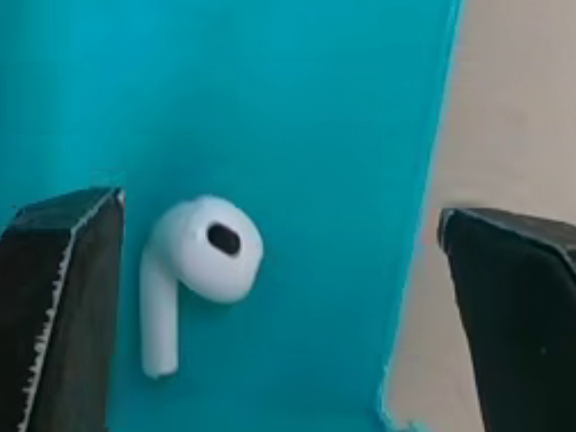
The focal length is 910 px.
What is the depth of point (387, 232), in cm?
15.1
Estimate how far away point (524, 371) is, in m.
0.08
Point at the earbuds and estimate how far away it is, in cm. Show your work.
Location: (188, 270)
Edge pixels: (142, 322), (243, 212)
Span in pixels = sqrt((243 - 142)^2 + (322 - 212)^2) = 149 px
True span: about 2.4 cm
Depth = focal length * true span / span in pixels = 910 * 2.4 / 149 = 14.7 cm
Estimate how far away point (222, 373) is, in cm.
14.9
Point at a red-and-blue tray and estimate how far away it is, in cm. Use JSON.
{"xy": [211, 104], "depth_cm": 14.2}
